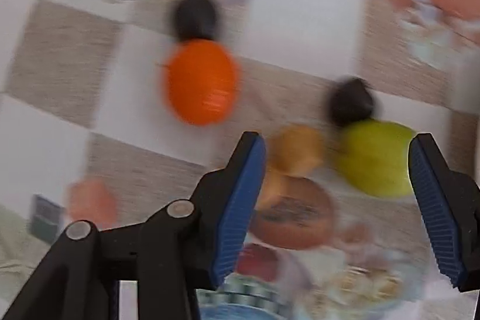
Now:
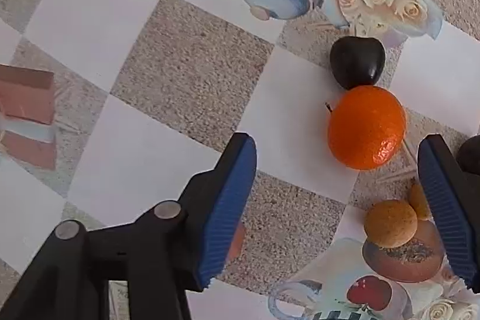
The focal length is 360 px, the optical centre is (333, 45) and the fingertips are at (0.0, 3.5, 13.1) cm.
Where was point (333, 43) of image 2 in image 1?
[176, 10]
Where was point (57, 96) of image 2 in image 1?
out of view
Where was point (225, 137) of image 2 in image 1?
[89, 113]
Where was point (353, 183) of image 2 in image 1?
[212, 144]
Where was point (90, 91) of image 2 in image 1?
out of view
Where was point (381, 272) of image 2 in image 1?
[263, 238]
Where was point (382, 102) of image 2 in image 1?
[204, 53]
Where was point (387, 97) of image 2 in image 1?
[210, 48]
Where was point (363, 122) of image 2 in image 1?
[188, 75]
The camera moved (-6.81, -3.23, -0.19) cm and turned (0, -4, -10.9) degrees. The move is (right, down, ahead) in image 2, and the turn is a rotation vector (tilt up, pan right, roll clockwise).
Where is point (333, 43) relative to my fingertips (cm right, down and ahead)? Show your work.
In image 1: (176, 10)
Lens distortion: too large to triangulate
Estimated depth ≈ 18.0 cm
Right of the camera = (x − centre x) × depth ÷ focal length = (333 − 333) × 18.0 ÷ 360 = 0.0 cm
Down from the camera = (y − centre y) × depth ÷ focal length = (43 − 45) × 18.0 ÷ 360 = -0.1 cm
From the fingertips = (right, down, depth) − fingertips = (0.0, -0.1, 18.0) − (0.0, 3.5, 13.1) = (0.0, -3.6, 4.9) cm
Between the fingers? no
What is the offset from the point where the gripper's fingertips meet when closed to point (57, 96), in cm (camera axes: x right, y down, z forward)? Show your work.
In image 1: out of view, so can't triangulate
Estimated depth ≈ 14.3 cm
Right of the camera ≈ -14.1 cm
Down from the camera ≈ 2.6 cm
From the fingertips = (right, down, depth) − fingertips = (-14.1, 2.6, 14.3) − (0.0, 3.5, 13.1) = (-14.1, -0.9, 1.2) cm
Between the fingers? no
